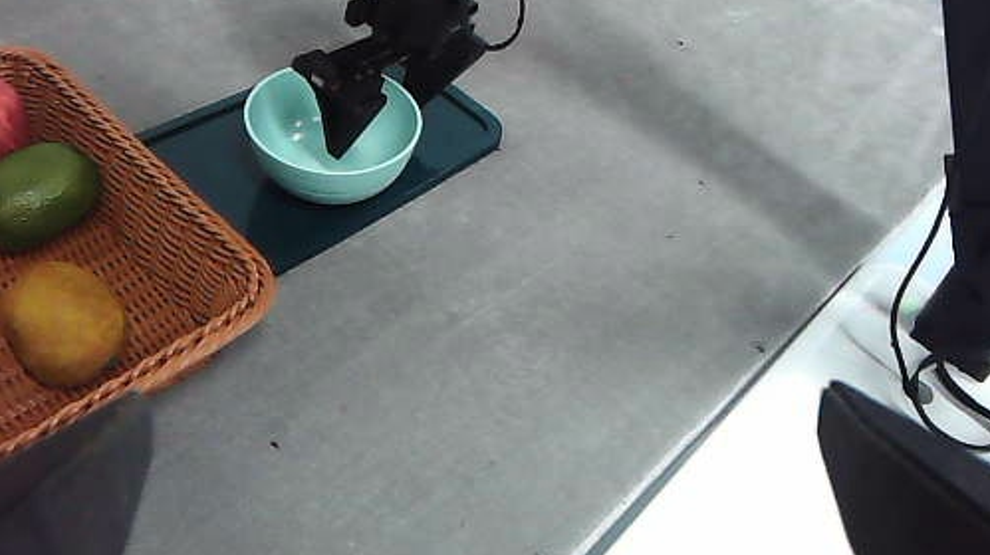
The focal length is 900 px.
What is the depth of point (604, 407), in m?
0.555
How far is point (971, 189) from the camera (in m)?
0.558
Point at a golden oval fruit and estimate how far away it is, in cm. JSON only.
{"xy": [64, 324], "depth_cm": 47.3}
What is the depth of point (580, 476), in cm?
51.8
